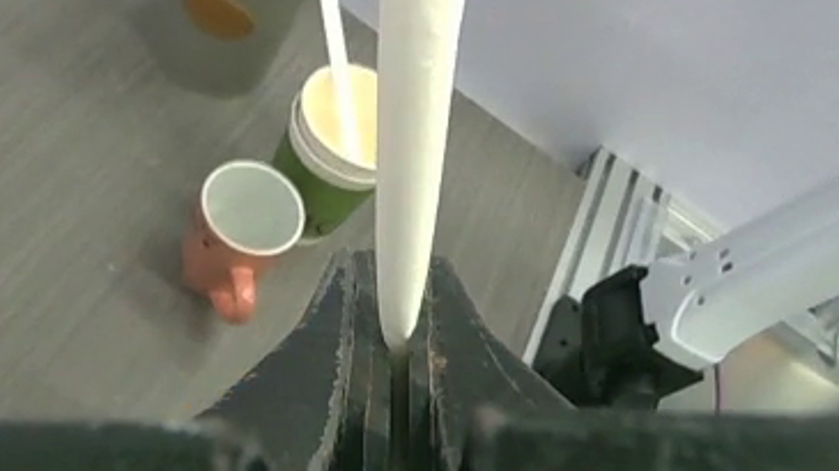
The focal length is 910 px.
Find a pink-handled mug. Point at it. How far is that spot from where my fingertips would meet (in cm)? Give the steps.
Where the fingertips would meet: at (393, 267), depth ≈ 14.9 cm
Pink-handled mug: at (251, 207), depth ≈ 58.7 cm
Forward = object depth - fingertip depth = 58.7 - 14.9 = 43.8 cm
Right of the fingertips ≈ -10.2 cm
Down from the fingertips ≈ 1.5 cm
Total distance = sqrt(forward^2 + right^2 + down^2) = sqrt(43.8^2 + (-10.2)^2 + 1.5^2) = 45.0 cm
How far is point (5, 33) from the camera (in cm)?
67.1
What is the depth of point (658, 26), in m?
0.83
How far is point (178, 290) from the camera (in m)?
0.61
